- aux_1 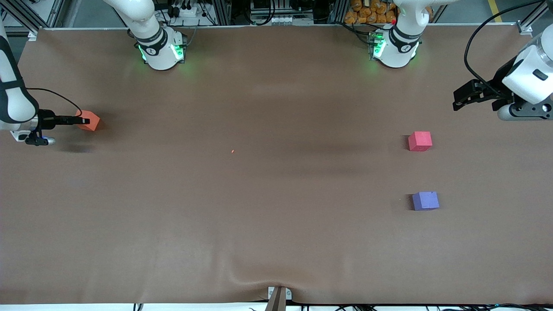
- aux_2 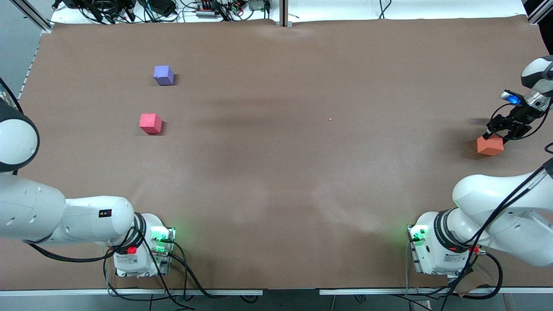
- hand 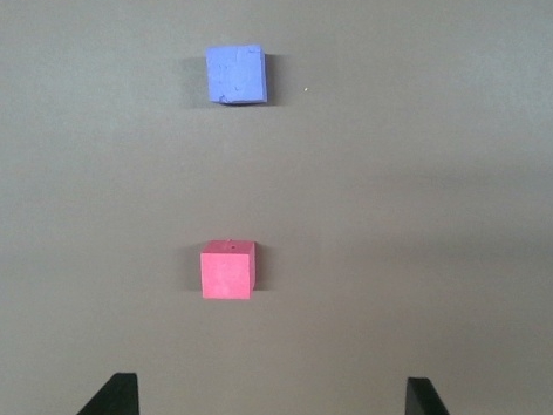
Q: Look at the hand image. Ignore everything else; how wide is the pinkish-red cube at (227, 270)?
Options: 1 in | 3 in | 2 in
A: 3 in
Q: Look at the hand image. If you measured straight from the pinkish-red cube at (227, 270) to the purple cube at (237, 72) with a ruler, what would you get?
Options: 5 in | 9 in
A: 9 in
